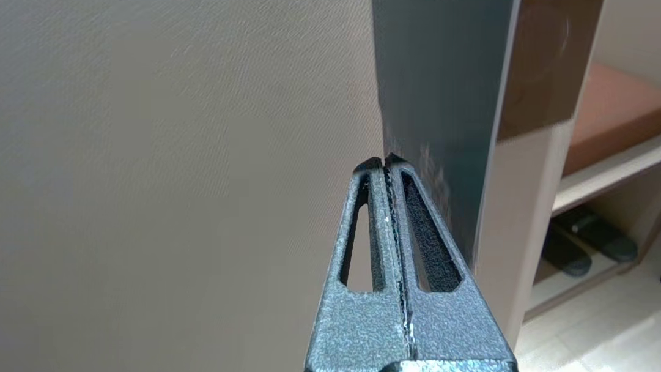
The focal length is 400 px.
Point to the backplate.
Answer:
(557,53)

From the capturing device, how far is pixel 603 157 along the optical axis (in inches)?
31.88

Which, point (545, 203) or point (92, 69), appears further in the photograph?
point (545, 203)

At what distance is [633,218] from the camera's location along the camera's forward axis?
98.6 cm

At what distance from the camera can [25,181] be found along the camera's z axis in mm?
179

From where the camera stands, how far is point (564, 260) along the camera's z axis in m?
1.02

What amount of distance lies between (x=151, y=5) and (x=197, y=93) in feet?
0.13

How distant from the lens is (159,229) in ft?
0.70

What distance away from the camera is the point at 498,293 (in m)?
0.37

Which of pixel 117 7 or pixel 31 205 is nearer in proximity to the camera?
pixel 117 7

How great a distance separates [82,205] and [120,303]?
73 mm

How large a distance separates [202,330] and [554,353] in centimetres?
96.6

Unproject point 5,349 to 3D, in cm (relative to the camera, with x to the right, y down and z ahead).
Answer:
(-18.3, 9.2, 22.9)

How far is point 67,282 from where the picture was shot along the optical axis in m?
0.22

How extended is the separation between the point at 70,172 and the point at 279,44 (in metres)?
0.11

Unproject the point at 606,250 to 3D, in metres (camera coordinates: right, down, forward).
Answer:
(0.730, 0.171, 1.015)

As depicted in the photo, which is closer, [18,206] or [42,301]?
[18,206]

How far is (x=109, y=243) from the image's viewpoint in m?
0.21
